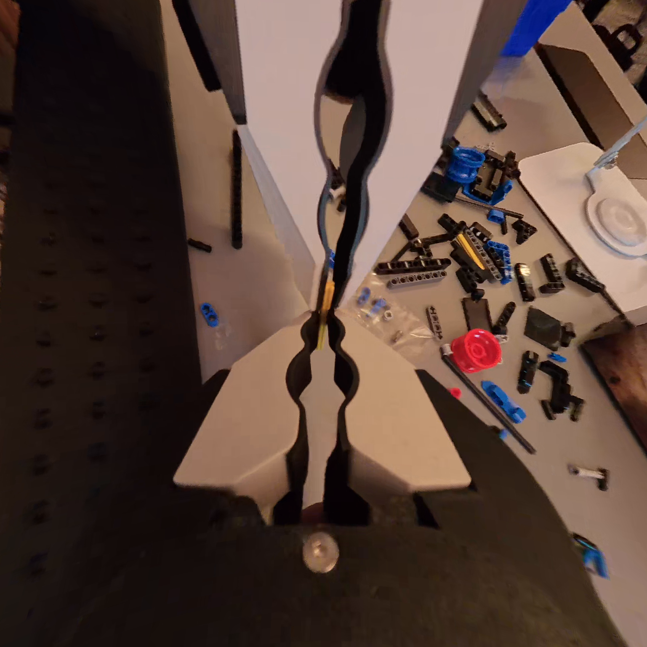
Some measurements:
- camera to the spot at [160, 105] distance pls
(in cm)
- 24.9 cm.
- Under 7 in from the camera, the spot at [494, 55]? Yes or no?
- Yes.
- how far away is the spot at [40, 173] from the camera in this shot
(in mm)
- 201 mm.
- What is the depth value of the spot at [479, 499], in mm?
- 59 mm.
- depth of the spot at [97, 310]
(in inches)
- 7.0 in.
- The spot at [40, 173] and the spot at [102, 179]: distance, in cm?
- 3.4 cm.
